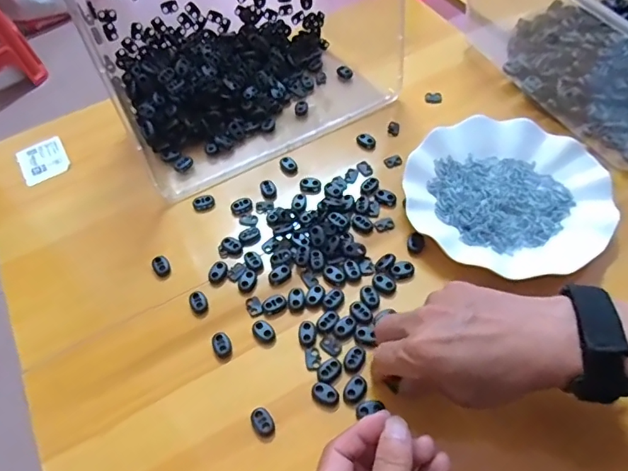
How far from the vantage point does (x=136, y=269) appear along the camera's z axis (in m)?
0.450

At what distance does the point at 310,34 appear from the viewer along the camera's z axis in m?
0.610

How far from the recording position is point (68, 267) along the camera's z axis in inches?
17.46

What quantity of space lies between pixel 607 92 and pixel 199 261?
1.534 feet

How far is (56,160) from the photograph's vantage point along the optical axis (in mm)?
533

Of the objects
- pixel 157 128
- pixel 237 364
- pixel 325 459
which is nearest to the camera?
pixel 325 459

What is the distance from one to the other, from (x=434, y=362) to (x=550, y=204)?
0.789ft

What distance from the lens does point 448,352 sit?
0.308 meters

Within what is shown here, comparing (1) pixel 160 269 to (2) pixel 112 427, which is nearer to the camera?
(2) pixel 112 427

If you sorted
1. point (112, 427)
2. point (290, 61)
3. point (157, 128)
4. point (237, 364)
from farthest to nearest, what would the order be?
point (290, 61), point (157, 128), point (237, 364), point (112, 427)

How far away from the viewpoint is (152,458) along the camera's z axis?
13.68 inches

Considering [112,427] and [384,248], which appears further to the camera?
[384,248]

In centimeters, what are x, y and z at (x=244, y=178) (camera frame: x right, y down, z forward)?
(-7.4, -6.0, 50.9)

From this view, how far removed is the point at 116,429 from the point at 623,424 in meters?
0.372

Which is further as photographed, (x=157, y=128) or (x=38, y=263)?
(x=157, y=128)

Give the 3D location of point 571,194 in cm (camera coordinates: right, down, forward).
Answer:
(24.2, -3.8, 47.0)

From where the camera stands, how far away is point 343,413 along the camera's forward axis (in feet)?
1.227

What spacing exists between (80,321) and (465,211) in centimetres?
35.5

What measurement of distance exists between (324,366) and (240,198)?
195 millimetres

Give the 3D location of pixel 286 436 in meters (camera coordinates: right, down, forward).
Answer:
(-0.021, 0.152, 0.367)

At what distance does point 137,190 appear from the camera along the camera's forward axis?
50.6 centimetres

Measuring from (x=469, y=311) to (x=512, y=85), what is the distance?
342 millimetres

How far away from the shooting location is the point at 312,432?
1.211 ft
